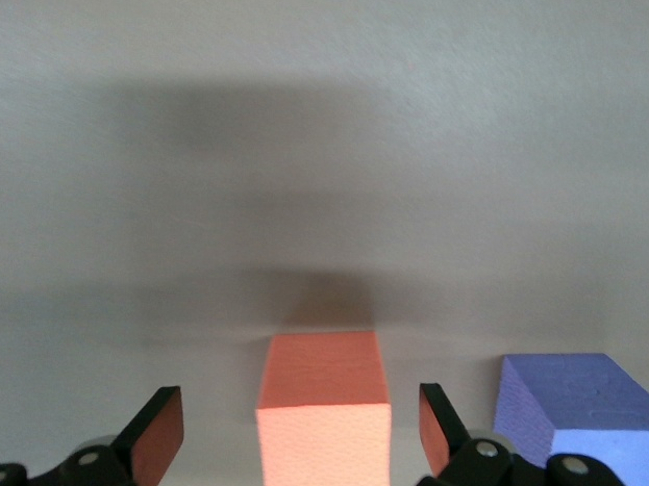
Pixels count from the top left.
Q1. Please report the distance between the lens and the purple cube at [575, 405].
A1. 0.200 m

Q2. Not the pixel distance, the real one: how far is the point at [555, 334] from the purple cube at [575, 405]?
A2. 0.043 m

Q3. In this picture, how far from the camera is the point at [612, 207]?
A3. 0.204 m

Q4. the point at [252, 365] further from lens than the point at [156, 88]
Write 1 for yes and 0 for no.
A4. 1

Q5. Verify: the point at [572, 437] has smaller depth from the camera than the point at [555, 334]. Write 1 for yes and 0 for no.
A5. 1

